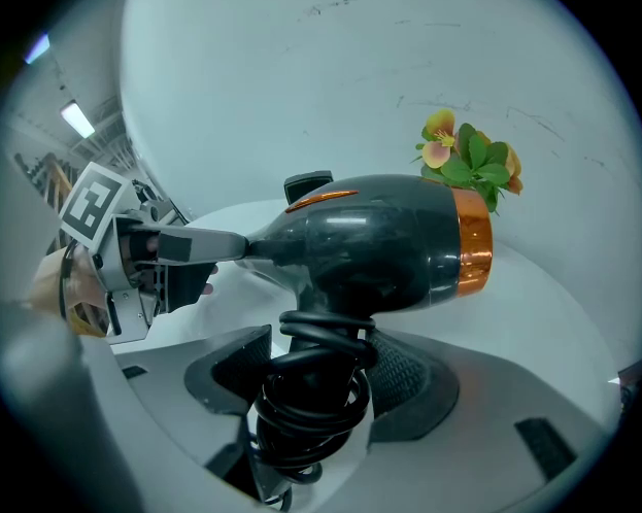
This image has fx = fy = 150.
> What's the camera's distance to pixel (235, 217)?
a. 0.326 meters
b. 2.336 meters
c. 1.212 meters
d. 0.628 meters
a.
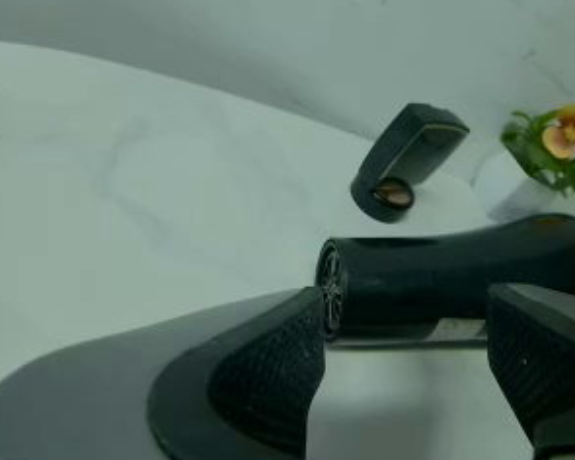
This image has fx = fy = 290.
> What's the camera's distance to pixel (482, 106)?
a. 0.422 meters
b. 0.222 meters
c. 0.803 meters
b.
